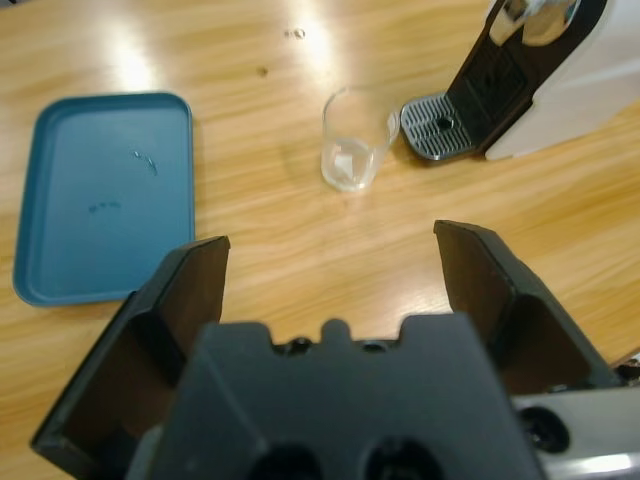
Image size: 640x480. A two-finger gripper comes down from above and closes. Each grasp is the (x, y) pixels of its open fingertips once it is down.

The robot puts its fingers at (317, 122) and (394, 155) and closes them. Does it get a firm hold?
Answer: Yes

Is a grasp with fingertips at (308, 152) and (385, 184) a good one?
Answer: No

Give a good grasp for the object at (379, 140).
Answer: [[314, 123], [398, 148]]

